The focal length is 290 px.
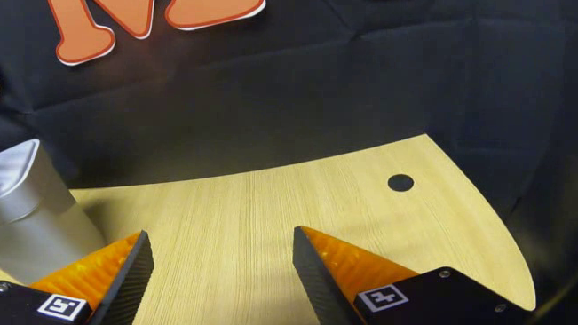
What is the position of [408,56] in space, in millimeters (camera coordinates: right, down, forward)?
(252, -218, 500)

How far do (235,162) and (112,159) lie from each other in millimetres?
285

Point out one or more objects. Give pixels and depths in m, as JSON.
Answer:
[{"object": "pale bin", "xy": [19, 216], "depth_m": 0.257}]

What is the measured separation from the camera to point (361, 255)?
128 mm

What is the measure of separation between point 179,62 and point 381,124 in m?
0.457

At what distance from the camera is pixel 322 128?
599mm

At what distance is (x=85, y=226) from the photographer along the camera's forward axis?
17.46 inches

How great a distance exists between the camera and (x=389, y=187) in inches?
23.10

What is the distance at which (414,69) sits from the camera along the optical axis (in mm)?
527

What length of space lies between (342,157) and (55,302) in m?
0.652

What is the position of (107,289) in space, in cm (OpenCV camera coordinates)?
(-6.5, 6.2, 8.8)

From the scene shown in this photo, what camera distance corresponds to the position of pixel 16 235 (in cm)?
26.4

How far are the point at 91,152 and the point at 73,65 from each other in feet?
0.816

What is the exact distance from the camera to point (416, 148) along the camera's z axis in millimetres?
663

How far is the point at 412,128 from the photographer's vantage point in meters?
0.663

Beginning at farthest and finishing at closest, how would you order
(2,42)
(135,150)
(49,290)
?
(135,150), (2,42), (49,290)

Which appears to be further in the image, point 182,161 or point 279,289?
point 182,161

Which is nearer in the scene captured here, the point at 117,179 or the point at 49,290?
the point at 49,290
